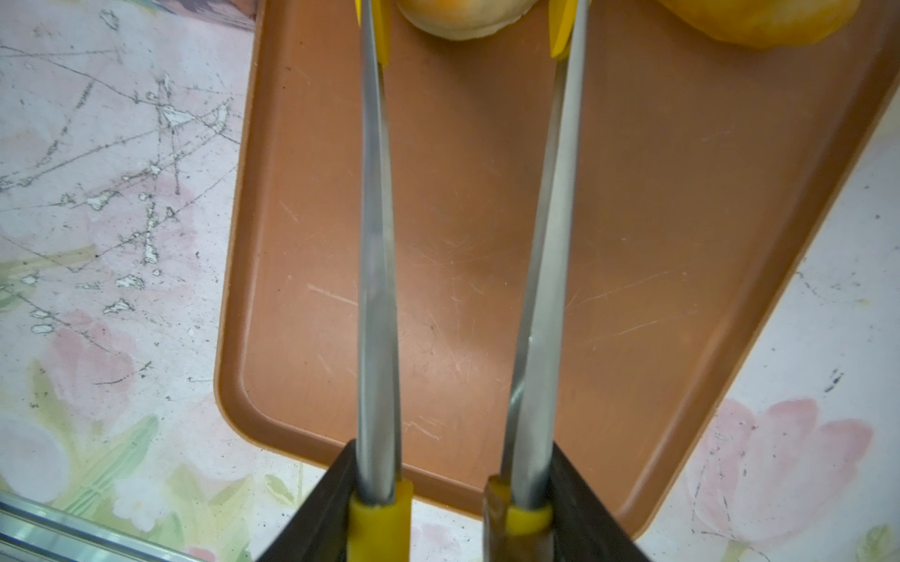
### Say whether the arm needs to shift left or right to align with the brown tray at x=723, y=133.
Hmm, right.

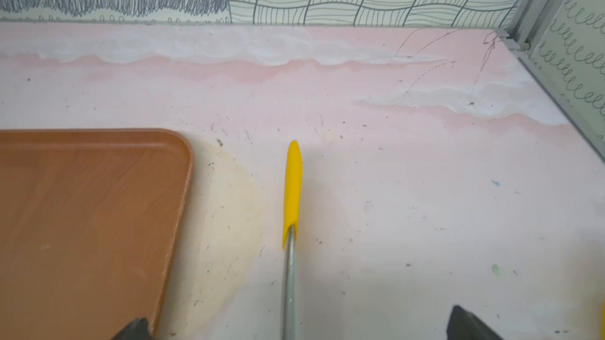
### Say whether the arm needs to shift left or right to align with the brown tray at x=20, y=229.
Hmm, left.

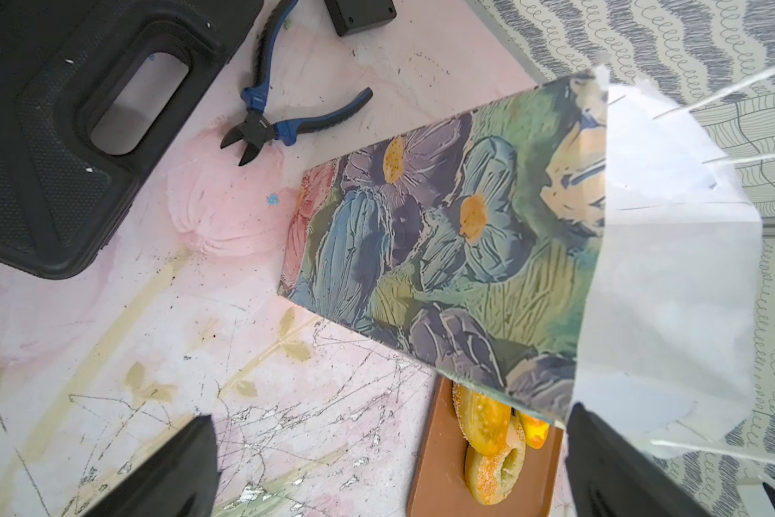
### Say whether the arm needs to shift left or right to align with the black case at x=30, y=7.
Hmm, left.

